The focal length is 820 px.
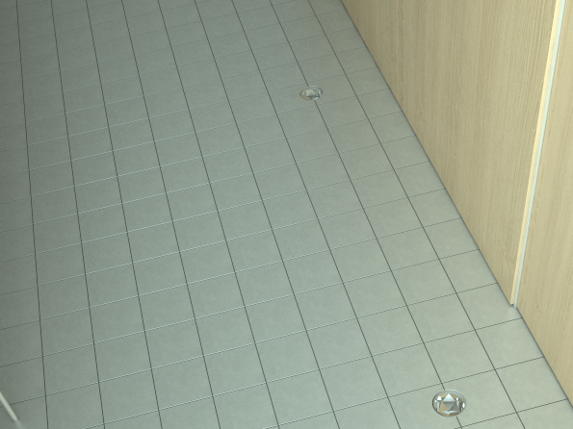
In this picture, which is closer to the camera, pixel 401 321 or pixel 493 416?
pixel 493 416

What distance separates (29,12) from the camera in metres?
8.42

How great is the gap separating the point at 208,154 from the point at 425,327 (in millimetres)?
2369

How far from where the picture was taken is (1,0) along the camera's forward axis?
8664mm

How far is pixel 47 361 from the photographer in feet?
16.6

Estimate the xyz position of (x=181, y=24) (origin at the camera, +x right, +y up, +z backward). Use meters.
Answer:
(-0.92, 1.61, -7.96)

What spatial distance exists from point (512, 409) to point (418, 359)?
2.08ft

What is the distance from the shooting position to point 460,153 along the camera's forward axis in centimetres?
540

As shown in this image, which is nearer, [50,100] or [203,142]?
[203,142]

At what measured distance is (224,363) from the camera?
4.88m

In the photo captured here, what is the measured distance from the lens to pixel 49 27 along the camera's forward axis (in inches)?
322

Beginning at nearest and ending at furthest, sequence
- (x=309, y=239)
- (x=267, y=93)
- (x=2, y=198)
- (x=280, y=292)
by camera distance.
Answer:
(x=280, y=292)
(x=309, y=239)
(x=2, y=198)
(x=267, y=93)

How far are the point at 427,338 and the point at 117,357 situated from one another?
1891mm

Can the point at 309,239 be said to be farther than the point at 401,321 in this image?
Yes

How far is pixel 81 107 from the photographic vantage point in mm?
7140

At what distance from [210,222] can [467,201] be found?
1.76m

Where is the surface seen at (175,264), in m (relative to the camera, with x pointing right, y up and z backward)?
(-0.74, -0.34, -5.60)

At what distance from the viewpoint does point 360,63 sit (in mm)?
7174

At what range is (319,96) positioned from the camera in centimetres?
688

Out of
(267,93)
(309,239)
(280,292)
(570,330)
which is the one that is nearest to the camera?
(570,330)

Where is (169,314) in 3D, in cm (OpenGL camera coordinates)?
(-75, -63, -525)

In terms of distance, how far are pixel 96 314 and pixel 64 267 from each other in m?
0.54

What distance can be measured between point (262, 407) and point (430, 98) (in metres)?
2.47
